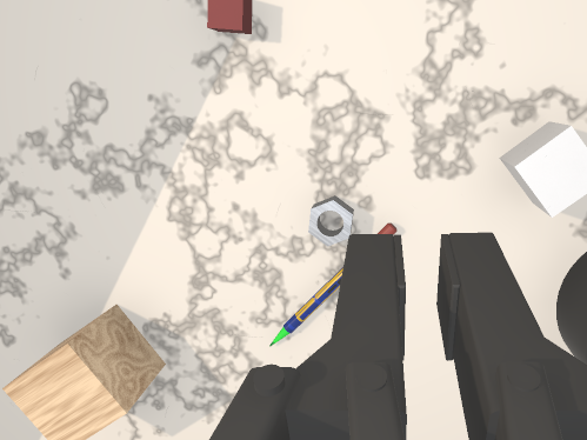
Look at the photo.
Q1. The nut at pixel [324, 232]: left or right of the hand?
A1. Hmm, left.

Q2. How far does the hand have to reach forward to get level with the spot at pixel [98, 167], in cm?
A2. Estimated 18.7 cm.

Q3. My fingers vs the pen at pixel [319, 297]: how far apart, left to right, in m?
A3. Looks like 0.041 m to the left.

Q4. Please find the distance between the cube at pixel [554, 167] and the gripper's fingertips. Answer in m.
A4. I estimate 0.180 m.

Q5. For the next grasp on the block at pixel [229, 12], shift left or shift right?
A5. Left, as far as I can tell.

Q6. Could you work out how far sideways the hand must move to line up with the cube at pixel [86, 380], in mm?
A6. Should be 173 mm to the left.

